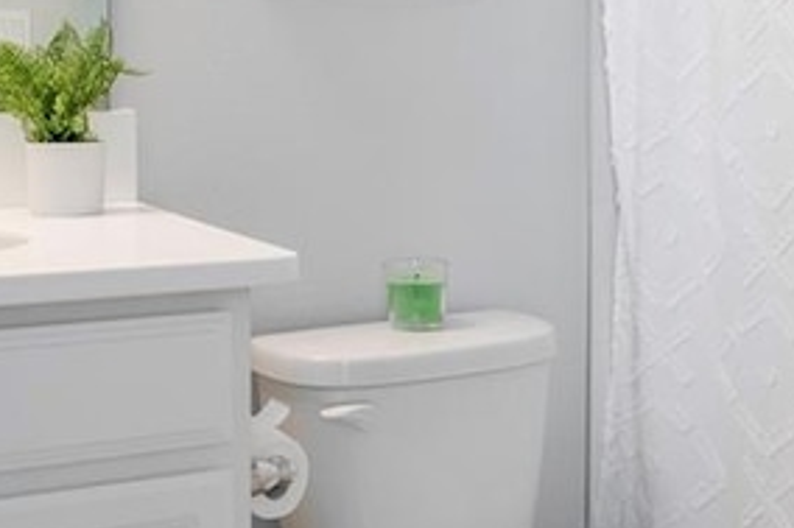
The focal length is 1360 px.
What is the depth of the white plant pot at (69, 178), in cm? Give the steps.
Edge pixels: (25, 178), (105, 178)
True size ≈ 9.7 cm
Size in the image = 105 - 25 = 80 px
Depth = focal length * true size / size in the image = 1360 * 9.7 / 80 = 164.9 cm
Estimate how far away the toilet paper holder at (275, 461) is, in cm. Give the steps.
Edge pixels: (279, 400), (279, 522)
True size ≈ 14.0 cm
Size in the image = 522 - 400 = 122 px
Depth = focal length * true size / size in the image = 1360 * 14.0 / 122 = 156.1 cm
